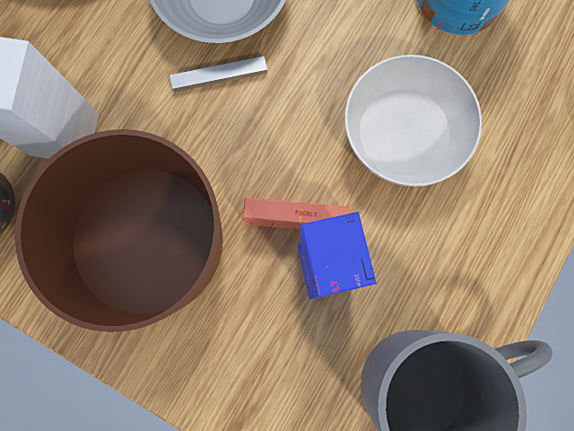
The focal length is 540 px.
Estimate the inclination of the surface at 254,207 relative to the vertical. about 90 deg
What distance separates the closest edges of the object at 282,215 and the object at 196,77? about 4 inches
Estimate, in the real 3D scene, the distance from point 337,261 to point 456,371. about 7 inches
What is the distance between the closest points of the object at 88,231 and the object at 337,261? about 2 inches
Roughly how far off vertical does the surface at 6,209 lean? about 0 deg
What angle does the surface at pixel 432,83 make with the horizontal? about 59 deg
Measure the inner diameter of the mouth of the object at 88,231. about 5 inches
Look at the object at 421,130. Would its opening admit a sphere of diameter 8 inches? no
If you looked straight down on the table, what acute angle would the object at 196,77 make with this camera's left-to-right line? about 12 deg
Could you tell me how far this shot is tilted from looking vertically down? about 9 deg
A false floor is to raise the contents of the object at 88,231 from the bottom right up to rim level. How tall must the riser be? about 3 inches
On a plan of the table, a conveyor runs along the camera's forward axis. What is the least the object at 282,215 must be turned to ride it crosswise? about 5 deg
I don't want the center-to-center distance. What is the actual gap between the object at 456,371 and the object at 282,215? about 3 inches
